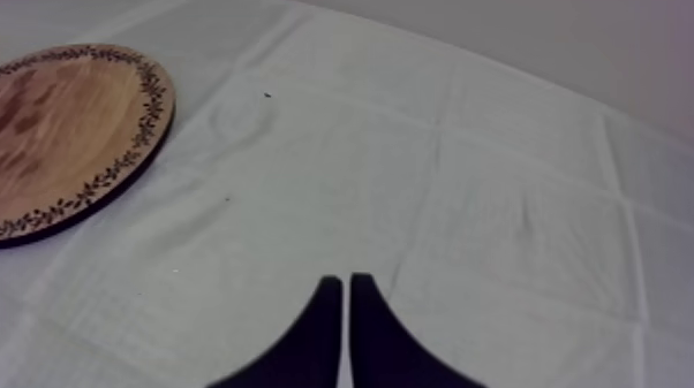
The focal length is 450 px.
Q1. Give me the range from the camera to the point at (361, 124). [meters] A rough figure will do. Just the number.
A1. 0.42

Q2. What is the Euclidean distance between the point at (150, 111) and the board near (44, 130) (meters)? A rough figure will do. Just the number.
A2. 0.10

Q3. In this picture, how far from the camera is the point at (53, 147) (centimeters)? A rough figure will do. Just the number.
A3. 32

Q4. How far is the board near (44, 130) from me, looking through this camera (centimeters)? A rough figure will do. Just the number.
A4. 33

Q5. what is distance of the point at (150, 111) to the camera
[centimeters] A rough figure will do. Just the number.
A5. 37

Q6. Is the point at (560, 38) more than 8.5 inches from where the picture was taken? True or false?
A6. True

